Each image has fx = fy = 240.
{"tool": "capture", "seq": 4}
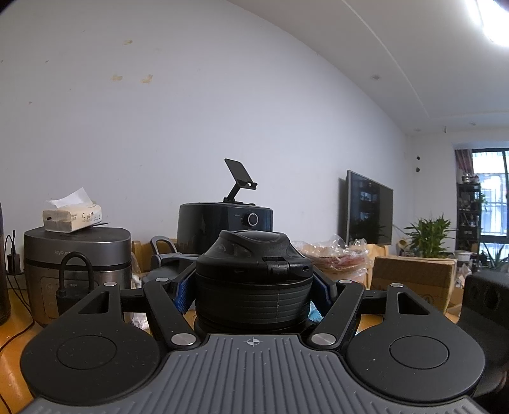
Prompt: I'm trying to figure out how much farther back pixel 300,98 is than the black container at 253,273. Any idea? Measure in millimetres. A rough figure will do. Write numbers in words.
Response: one thousand two hundred ninety-seven millimetres

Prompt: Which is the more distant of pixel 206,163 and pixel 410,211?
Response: pixel 410,211

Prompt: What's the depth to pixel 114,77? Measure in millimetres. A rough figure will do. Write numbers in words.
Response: seven hundred thirty-nine millimetres

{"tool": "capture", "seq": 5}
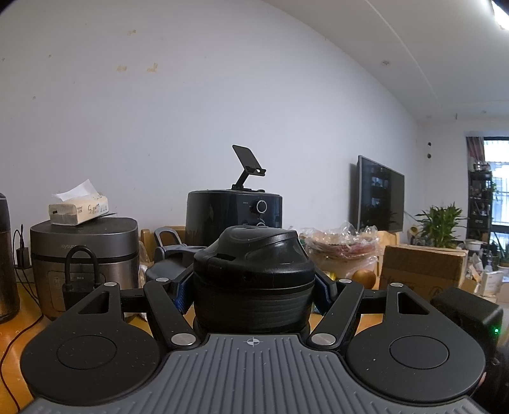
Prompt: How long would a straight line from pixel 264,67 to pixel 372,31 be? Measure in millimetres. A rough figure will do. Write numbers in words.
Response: one thousand twenty-two millimetres

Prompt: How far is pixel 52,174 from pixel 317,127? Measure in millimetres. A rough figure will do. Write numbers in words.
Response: one thousand four hundred nineteen millimetres

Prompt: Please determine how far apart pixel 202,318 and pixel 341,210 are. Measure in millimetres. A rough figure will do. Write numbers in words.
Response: one thousand five hundred eighty-four millimetres

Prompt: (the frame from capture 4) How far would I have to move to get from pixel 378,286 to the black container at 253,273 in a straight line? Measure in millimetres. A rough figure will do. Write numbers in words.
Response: six hundred nine millimetres

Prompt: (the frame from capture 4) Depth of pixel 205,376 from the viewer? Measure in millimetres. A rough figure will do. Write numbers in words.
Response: forty-nine millimetres

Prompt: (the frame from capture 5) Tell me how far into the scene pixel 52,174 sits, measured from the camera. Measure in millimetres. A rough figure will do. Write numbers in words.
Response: six hundred twenty-nine millimetres

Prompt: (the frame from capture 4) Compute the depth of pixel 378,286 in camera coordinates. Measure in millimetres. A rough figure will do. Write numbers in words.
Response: five hundred seventy-four millimetres

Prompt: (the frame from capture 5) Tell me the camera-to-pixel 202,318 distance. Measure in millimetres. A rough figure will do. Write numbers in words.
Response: one hundred six millimetres

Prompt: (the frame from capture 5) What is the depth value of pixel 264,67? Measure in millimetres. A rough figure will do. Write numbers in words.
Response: one thousand one hundred twenty-one millimetres

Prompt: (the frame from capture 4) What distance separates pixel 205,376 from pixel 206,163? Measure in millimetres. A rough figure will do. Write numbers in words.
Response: one thousand thirty-four millimetres

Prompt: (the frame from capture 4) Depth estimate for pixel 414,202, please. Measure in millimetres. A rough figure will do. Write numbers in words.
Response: two thousand eight hundred twenty-four millimetres

